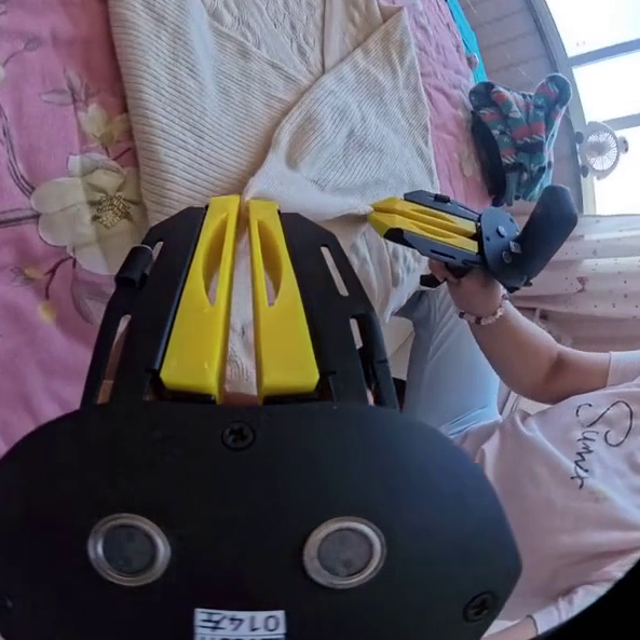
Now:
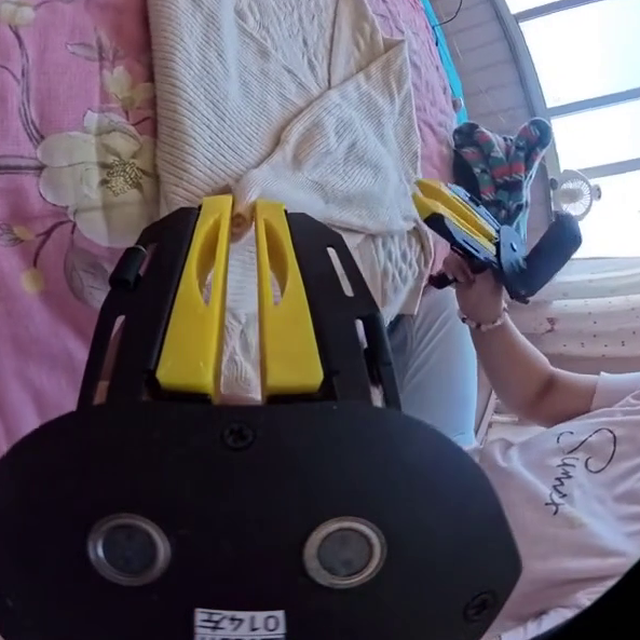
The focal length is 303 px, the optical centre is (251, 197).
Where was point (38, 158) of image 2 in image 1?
[33, 207]
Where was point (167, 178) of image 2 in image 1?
[151, 206]
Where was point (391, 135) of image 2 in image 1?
[396, 111]
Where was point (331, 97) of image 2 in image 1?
[325, 84]
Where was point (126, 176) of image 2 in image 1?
[115, 209]
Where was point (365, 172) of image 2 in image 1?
[368, 158]
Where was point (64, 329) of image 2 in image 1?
[79, 347]
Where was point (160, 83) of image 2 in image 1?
[132, 114]
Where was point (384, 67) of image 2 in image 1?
[384, 39]
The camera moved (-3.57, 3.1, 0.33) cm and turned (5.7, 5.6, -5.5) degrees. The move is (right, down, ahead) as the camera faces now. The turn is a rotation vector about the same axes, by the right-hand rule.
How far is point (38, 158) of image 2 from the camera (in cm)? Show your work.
In image 1: (33, 207)
Lens distortion: too large to triangulate
Depth by eye: about 15.0 cm
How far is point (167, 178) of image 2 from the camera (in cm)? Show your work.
In image 1: (151, 206)
Lens distortion: small
Corrected for the turn = (151, 206) rotated by (-5.7, -5.6, 5.5) degrees = (114, 226)
Shift in x = 114 - 167 = -53 px
Pixels from centre = 114 - 251 = -137 px
Depth = (focal length * move right - pixels from centre * move ahead) / shift = (303 * (-3.57) - (-137) * 0.33) / (-53) = (-1081.71 - (-45.21)) / (-53) = -1036.5 / (-53) = 19.6 cm
